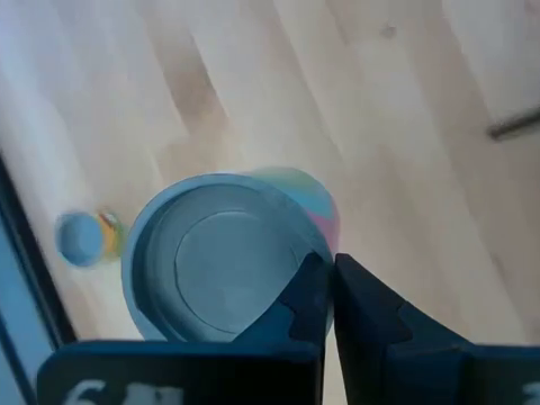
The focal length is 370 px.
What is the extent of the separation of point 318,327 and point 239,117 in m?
0.347

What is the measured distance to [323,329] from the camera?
0.206ft

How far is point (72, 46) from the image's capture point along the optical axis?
440 millimetres

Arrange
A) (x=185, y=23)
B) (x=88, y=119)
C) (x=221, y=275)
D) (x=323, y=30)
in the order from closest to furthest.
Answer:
(x=221, y=275) → (x=323, y=30) → (x=185, y=23) → (x=88, y=119)

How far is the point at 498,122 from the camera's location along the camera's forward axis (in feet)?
1.050

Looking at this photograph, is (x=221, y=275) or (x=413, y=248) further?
(x=413, y=248)

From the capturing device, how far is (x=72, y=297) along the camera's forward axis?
46.2 centimetres

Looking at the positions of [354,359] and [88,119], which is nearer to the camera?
[354,359]

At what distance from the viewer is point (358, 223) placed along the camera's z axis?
361mm

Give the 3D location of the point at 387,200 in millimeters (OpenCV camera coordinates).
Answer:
(116, -2, 352)

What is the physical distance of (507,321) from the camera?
0.327 m

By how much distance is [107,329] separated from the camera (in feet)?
1.479

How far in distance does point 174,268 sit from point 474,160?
0.307m

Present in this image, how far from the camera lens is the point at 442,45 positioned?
33.0 centimetres

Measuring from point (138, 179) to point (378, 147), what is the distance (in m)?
0.268

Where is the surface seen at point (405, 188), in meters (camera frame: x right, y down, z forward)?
(0.132, -0.014, 0.347)

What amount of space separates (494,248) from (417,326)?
32.4cm

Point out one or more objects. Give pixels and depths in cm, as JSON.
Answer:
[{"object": "can", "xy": [210, 270], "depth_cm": 12.4}]
